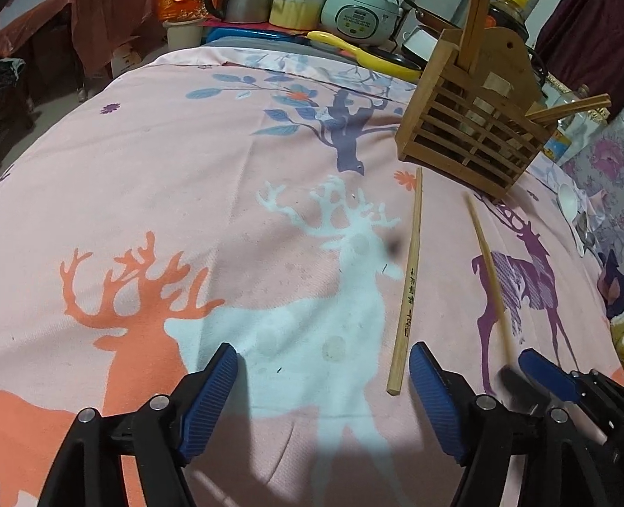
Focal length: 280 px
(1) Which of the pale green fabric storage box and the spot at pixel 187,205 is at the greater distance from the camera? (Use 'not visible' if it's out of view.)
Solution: not visible
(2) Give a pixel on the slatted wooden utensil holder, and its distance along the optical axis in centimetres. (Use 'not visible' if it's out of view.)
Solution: 472,116, 21.7 cm
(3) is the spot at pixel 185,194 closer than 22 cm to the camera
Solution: Yes.
